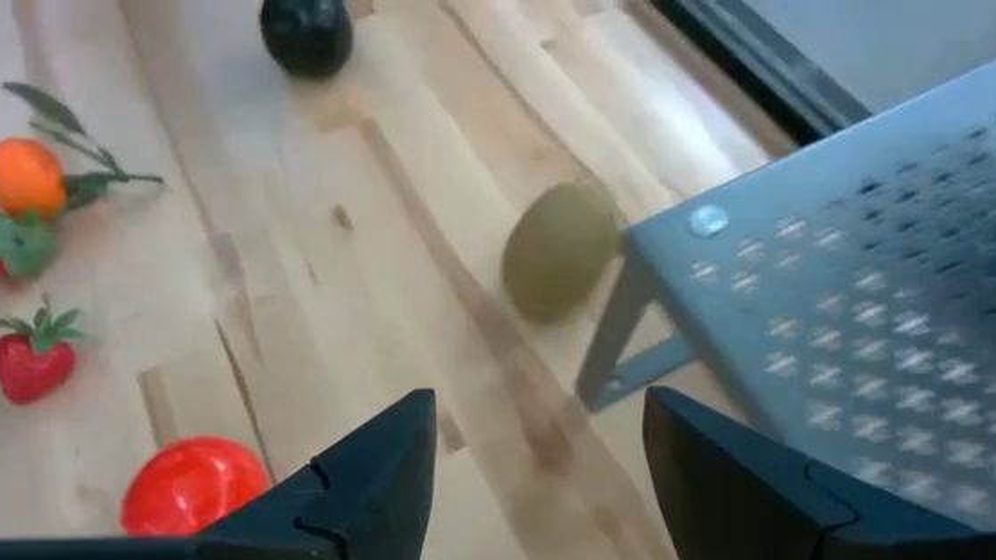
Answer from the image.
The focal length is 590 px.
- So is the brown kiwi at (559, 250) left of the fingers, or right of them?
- Right.
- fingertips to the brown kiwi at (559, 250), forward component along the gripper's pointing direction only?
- 17.8 cm.
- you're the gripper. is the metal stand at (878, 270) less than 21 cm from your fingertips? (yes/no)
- Yes.
